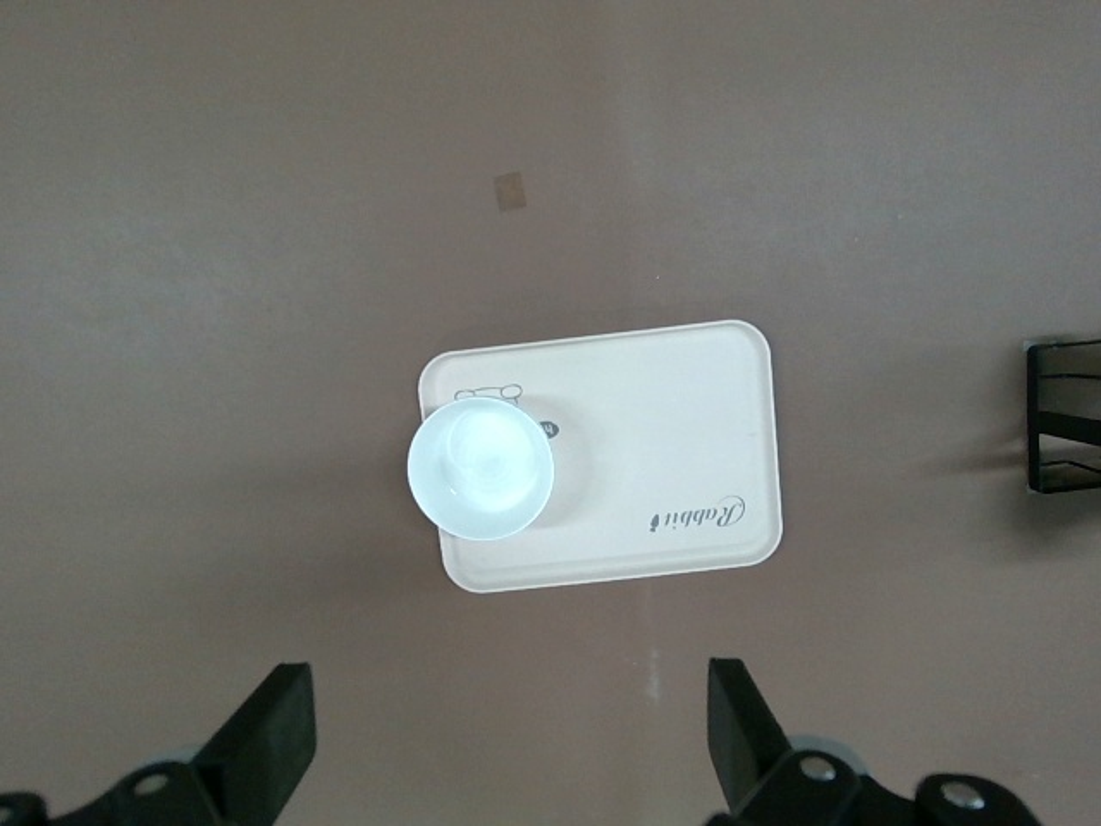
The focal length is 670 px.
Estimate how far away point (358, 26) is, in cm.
54.5
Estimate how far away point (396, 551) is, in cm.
60.9
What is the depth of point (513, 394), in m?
0.586
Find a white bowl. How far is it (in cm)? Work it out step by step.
Location: (479, 455)
Endpoints: (408, 468), (553, 468)
Apparent size = 553 - 408 = 145 px
Physical size ~ 11.9 cm
Depth = focal length * physical size / apparent size = 670 * 11.9 / 145 = 55.0 cm
